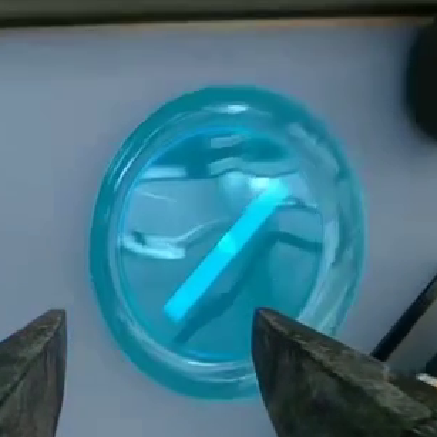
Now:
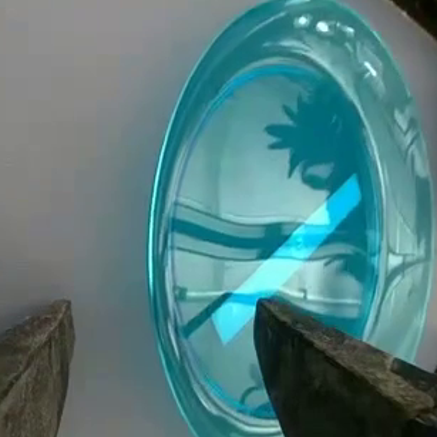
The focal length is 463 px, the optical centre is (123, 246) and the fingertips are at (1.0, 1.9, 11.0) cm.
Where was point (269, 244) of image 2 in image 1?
[209, 241]
